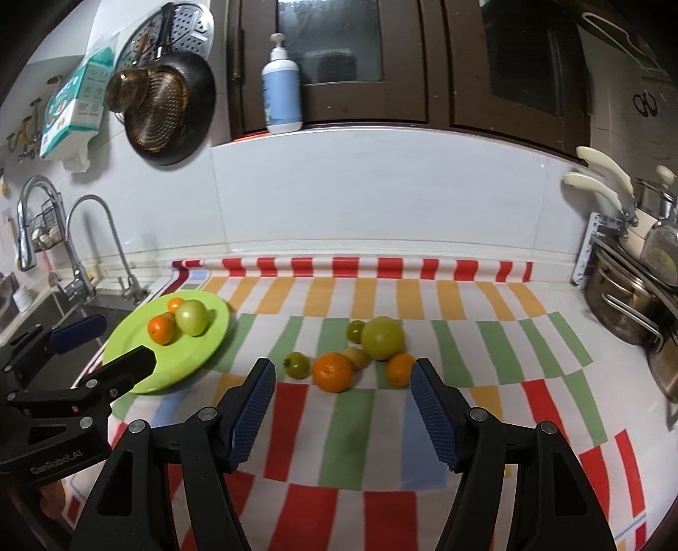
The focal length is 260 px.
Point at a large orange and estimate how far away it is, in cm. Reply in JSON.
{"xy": [333, 370], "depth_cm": 24.3}
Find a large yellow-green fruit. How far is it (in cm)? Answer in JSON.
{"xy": [382, 339], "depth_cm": 26.8}
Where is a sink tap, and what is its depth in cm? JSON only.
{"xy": [132, 291], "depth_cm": 41.9}
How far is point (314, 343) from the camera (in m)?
0.318
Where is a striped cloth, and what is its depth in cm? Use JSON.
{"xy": [347, 469], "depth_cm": 18.4}
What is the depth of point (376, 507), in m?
0.152
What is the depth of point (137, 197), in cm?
41.4
